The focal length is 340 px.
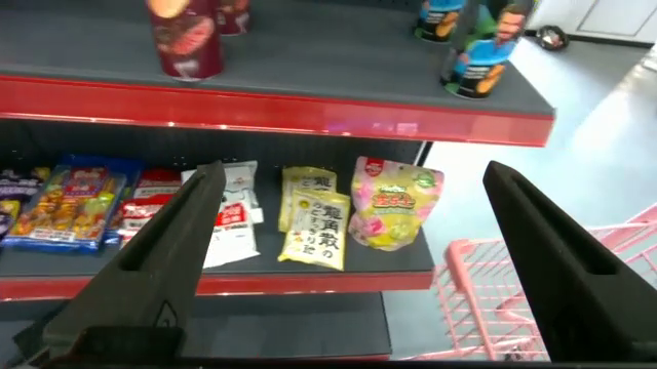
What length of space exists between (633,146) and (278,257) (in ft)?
8.51

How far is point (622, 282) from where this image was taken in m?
0.07

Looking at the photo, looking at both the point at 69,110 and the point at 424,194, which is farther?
the point at 424,194

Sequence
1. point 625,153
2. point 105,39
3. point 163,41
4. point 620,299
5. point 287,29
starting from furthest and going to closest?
point 625,153 > point 287,29 > point 105,39 > point 163,41 > point 620,299

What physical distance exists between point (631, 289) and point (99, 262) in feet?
2.51

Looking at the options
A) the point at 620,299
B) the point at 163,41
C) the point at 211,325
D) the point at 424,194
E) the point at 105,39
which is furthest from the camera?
the point at 211,325

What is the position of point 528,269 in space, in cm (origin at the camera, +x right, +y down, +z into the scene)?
(5.9, 2.4, 9.8)

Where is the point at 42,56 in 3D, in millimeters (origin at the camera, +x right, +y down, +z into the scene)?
(-297, -136, 351)

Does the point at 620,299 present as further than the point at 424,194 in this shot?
No

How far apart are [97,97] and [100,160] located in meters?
0.51

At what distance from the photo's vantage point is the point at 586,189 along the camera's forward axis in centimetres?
184.1

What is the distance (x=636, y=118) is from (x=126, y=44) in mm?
3198

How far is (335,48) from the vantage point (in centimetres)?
45.6

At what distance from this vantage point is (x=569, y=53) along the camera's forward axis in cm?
304.0

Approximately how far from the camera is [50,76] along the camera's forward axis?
0.33 meters

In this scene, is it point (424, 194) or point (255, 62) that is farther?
point (424, 194)

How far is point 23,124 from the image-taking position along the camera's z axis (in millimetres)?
718

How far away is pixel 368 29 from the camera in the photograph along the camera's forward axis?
0.53 meters

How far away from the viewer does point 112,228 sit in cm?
67.6

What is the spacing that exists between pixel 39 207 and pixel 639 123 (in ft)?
10.75

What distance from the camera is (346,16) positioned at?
551mm

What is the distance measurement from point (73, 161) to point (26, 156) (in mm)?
116

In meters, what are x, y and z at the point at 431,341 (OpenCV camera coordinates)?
(0.363, 0.539, 1.168)
